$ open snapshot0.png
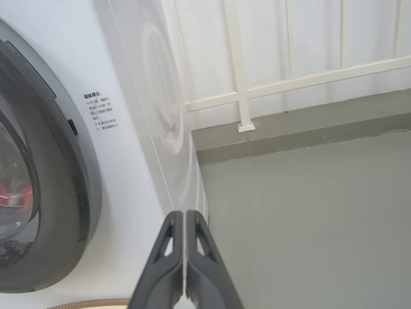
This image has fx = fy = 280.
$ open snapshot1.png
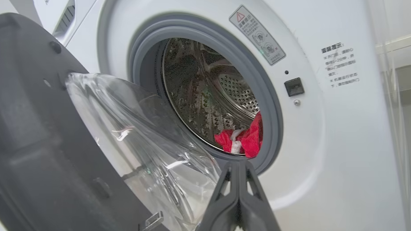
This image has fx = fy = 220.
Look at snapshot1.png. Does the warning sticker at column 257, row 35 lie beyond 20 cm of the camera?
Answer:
Yep
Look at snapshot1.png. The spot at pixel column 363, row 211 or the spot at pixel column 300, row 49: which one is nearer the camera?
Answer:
spot at pixel column 300, row 49
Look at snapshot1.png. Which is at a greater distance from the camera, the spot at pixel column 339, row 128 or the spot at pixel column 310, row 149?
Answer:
spot at pixel column 310, row 149
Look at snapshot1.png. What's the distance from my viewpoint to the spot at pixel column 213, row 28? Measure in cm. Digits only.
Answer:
30.8
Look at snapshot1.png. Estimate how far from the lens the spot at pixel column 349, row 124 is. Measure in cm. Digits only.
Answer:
24.5
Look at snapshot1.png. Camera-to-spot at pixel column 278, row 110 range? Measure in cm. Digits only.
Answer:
31.8
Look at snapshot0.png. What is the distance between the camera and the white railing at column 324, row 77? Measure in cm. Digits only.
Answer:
110.7
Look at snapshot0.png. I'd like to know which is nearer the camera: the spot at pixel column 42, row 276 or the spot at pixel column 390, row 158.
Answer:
spot at pixel column 42, row 276
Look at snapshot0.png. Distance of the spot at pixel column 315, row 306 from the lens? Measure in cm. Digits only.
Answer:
53.9
